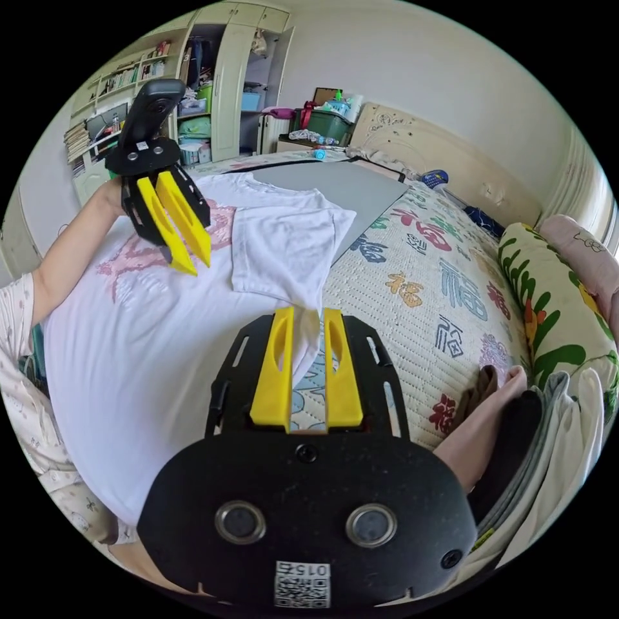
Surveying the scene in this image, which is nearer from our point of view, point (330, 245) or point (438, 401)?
point (438, 401)

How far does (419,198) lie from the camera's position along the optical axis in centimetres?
94.0

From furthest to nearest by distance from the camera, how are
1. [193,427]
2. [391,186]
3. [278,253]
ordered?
[391,186] → [278,253] → [193,427]

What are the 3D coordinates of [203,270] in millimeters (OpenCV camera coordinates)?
(-181, -73, 269)

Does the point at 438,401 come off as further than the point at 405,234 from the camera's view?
No

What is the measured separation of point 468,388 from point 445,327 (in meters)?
0.126

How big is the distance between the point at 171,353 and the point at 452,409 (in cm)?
42.6

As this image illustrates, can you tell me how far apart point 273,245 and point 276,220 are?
100 millimetres

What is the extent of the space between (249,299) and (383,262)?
0.294 metres

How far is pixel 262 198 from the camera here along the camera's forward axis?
0.448m

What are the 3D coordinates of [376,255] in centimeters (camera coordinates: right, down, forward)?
(14.9, -13.6, 38.9)

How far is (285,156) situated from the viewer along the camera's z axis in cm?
101.9

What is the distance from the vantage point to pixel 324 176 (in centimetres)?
70.3

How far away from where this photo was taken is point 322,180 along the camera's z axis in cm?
65.5

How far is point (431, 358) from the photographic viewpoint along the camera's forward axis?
264mm

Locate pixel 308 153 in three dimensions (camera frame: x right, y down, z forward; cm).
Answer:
(-2.7, -137.1, 120.2)

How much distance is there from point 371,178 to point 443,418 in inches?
49.34

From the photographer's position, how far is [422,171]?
1.525 metres

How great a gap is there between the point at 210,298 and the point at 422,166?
2583 mm

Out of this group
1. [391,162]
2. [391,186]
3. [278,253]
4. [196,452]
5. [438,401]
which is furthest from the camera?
[391,162]

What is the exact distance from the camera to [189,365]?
0.193 m

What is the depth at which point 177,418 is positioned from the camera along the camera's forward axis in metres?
0.157

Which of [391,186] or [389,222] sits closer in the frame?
[389,222]
